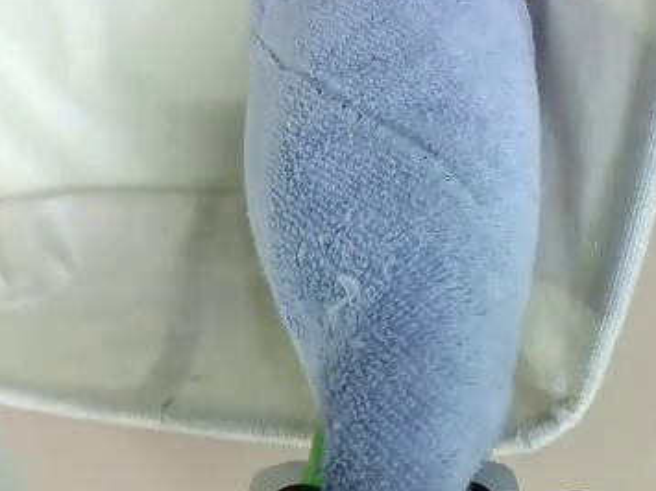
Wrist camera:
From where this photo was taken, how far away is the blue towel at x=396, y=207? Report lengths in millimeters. It's 126 mm away.
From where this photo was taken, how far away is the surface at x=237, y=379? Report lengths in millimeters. It's 227 mm away.
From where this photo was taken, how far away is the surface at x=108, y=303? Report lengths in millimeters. It's 260 mm away.
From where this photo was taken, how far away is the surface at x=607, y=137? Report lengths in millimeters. It's 162 mm away.
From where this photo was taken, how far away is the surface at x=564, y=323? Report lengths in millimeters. It's 192 mm away.
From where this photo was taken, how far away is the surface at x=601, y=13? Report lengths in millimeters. It's 153 mm away.
